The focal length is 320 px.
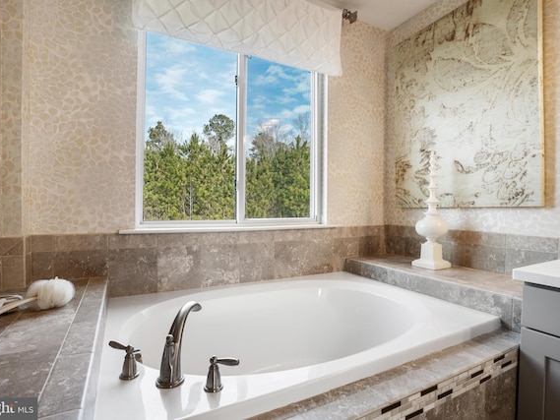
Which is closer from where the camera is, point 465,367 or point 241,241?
point 465,367

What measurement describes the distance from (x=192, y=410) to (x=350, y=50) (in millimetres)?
2596

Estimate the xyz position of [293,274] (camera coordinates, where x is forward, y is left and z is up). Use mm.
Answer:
(2284, -101, -469)

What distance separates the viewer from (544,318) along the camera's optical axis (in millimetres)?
1235

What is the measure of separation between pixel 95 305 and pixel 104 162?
2.66 feet

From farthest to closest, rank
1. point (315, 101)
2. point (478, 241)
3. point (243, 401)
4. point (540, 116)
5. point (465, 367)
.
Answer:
point (315, 101) > point (478, 241) > point (540, 116) > point (465, 367) > point (243, 401)

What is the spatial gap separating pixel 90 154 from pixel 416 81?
231 cm

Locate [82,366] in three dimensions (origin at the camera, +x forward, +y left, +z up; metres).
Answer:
(0.79, 0.49, -0.39)

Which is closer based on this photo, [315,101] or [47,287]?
[47,287]

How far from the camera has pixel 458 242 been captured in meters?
2.18

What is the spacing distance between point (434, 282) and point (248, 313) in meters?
1.09

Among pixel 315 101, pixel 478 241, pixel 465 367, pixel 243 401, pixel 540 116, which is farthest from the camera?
pixel 315 101

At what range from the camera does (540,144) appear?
172 centimetres

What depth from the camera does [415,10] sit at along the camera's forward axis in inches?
94.9

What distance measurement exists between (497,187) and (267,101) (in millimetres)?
1622

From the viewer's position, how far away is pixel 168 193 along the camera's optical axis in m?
2.00

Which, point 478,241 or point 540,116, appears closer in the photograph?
point 540,116

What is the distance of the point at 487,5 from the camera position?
197 centimetres

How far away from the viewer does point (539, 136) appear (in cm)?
172

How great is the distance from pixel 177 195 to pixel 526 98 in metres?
2.14

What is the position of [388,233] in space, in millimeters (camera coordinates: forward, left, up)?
(2705, -933, -203)

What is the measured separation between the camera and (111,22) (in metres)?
1.74

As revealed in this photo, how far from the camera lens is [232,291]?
6.19ft
